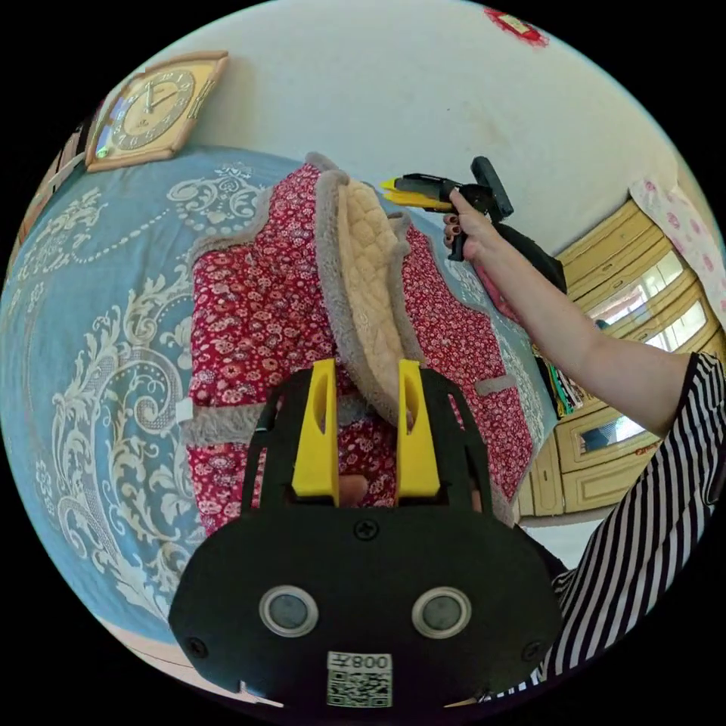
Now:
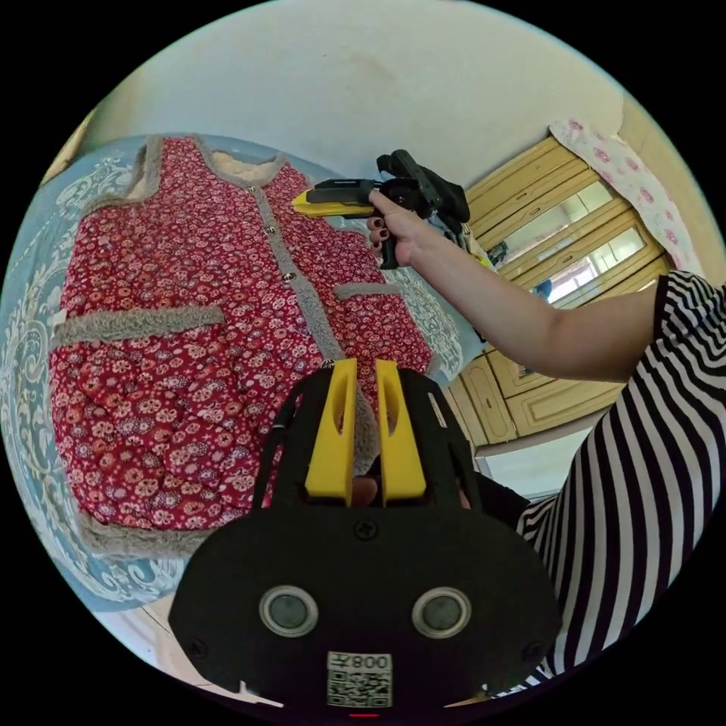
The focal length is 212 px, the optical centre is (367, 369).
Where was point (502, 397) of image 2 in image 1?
[559, 471]
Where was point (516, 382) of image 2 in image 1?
[577, 458]
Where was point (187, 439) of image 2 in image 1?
hidden
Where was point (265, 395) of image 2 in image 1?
hidden
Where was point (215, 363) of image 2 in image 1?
hidden
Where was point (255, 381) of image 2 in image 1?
hidden
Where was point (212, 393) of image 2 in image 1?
hidden
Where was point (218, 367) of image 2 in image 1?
hidden
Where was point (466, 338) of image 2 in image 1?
[547, 417]
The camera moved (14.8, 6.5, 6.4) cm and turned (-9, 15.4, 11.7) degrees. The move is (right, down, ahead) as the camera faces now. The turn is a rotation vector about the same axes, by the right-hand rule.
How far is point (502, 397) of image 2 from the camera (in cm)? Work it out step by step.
Same point in image 1: (559, 471)
Lens distortion: too large to triangulate
Estimated depth ≈ 145.6 cm
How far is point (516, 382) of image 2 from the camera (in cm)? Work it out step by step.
Same point in image 1: (577, 458)
Lens distortion: too large to triangulate
Estimated depth ≈ 135.5 cm
